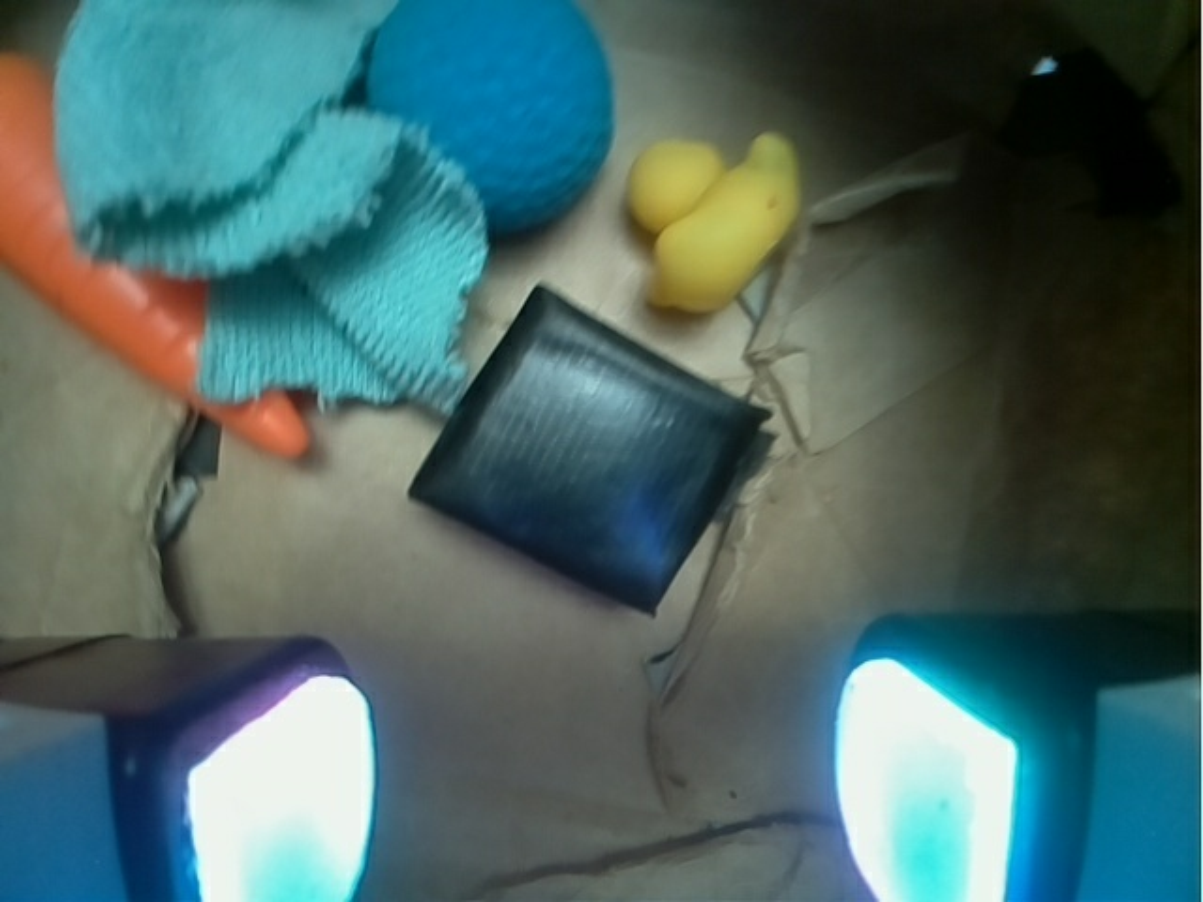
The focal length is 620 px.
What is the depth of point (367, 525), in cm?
12.1
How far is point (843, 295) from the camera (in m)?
0.135
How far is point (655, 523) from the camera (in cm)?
10.8
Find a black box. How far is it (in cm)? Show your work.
Position in the image: (593, 446)
Opposite edges: (532, 559), (651, 350)
Size in pixels = sqrt((651 - 532)**2 + (559 - 350)**2) = 241 px
Physical size ~ 4.2 cm
Depth = focal length * physical size / size in pixels = 620 * 4.2 / 241 = 10.8 cm
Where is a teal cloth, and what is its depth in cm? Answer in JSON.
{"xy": [282, 209], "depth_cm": 8.6}
